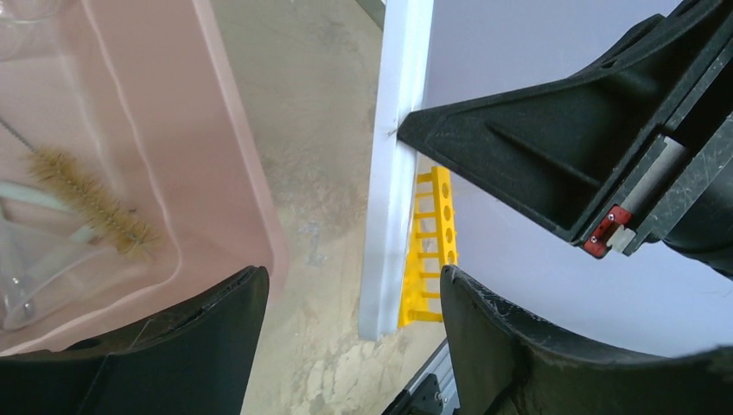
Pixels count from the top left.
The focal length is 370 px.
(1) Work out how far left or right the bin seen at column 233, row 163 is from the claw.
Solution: For the bin seen at column 233, row 163: 7.3 centimeters to the left.
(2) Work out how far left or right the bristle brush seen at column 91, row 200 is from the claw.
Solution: For the bristle brush seen at column 91, row 200: 18.1 centimeters to the left.
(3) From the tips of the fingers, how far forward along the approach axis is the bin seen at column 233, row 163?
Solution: The bin seen at column 233, row 163: 8.6 centimeters.
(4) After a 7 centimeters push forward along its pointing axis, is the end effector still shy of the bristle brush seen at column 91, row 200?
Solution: Yes
